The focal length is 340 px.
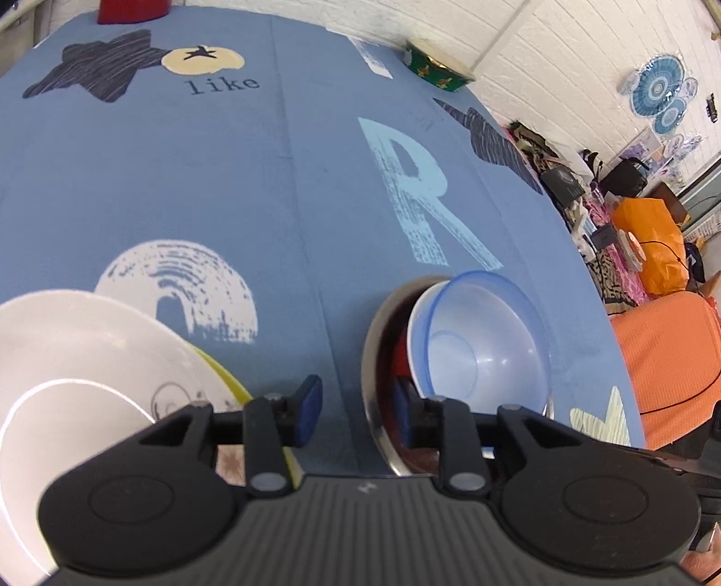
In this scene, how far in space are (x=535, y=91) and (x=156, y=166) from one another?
96.6 centimetres

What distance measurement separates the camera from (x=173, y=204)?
0.205 metres

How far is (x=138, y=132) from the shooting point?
0.219 m

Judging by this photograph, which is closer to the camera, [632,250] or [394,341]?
[394,341]

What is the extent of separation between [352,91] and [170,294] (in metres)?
0.358

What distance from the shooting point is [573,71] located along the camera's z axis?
0.670m

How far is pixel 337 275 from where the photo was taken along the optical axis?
0.236m

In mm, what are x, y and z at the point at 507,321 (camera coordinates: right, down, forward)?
(88, 17, 189)

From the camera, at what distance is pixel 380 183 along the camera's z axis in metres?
0.309

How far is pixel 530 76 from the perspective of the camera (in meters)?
0.699

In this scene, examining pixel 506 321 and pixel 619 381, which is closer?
pixel 506 321

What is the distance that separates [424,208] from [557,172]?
655 millimetres

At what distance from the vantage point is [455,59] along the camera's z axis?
58.7 cm

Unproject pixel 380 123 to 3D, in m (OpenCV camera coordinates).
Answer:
(0.023, -0.204, 0.373)

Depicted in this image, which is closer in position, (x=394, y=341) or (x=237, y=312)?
(x=394, y=341)

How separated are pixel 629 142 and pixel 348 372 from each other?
1.490m

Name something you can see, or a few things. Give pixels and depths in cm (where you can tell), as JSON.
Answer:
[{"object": "clear blue plastic bowl", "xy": [485, 349]}, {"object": "blue table", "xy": [269, 189], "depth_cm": 24.7}, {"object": "white plate", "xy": [73, 362]}, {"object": "yellow plate", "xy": [231, 383], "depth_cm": 13.6}]

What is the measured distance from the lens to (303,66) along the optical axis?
1.261 feet
